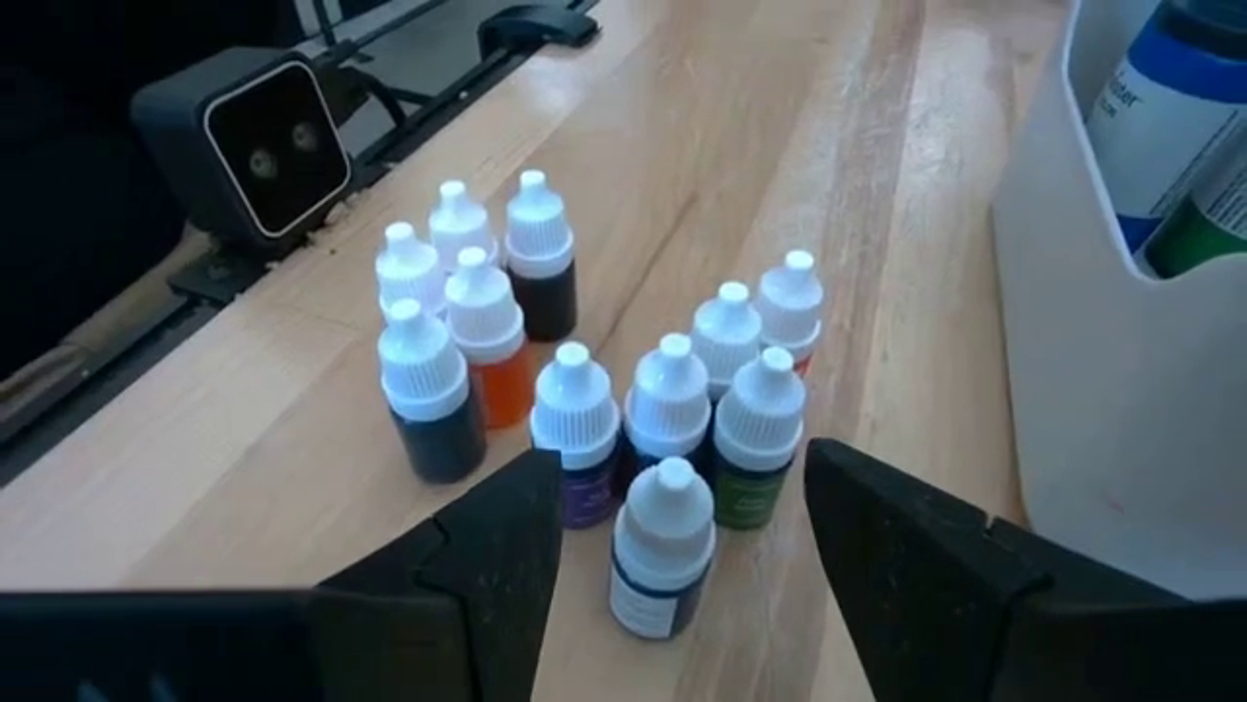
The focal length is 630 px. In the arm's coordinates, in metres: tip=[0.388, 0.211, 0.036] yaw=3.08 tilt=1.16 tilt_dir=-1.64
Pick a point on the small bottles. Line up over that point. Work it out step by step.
Small bottles: at (583, 398)
Spot straight below the gripper: (674, 568)
Offset right in the image ≈ -0.019 m
Offset up in the image ≈ 0.012 m
Image right, in the arm's axes = (cos(yaw), sin(yaw)) = (cos(3.08), sin(3.08)) = (-0.998, 0.062)
Image up, in the arm's axes = (-sin(yaw), cos(yaw)) = (-0.062, -0.998)
Move = offset right × image right + offset up × image up = -0.019 × (-0.998, 0.062) + 0.012 × (-0.062, -0.998) = (0.018, -0.013) m
Target = tip + move = (0.388, 0.211) + (0.018, -0.013) = (0.406, 0.198) m
Length of the move = √(0.018² + (-0.013)²) = 0.022 m
Lined up already (within 0.02 m)? 0.022 ≥ 0.02, so no
